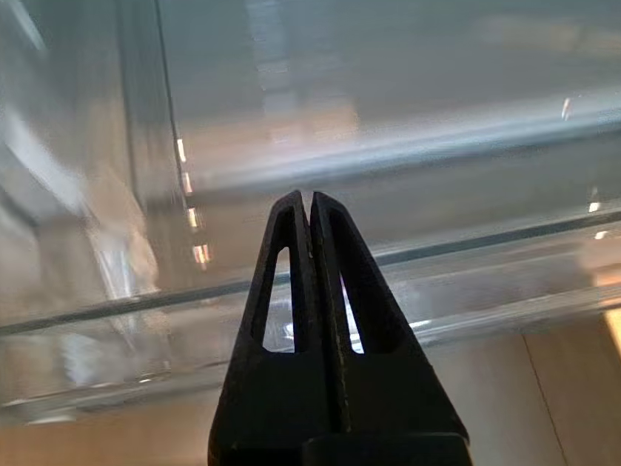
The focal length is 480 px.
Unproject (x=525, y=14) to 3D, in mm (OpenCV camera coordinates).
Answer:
(153, -156, 352)

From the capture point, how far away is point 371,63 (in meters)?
0.339

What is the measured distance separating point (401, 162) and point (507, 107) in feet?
0.270

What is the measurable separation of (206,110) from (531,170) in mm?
255

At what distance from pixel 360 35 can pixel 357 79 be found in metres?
0.031

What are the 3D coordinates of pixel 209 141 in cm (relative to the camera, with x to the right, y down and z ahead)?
(-7.0, -6.3, 32.2)

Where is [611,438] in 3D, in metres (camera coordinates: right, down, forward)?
(0.649, 0.444, 1.104)

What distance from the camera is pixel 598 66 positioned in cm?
36.5

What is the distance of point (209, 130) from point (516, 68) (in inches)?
8.81

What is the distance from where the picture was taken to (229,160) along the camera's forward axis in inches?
12.94

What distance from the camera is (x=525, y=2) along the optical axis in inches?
13.82

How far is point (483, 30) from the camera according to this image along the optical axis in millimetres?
349

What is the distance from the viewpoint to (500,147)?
38.4 centimetres

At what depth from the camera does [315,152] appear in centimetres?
34.1

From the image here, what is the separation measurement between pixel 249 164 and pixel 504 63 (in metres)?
0.196

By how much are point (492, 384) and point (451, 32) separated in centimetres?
96.2

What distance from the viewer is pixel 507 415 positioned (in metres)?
1.102

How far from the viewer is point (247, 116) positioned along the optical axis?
32.8 centimetres
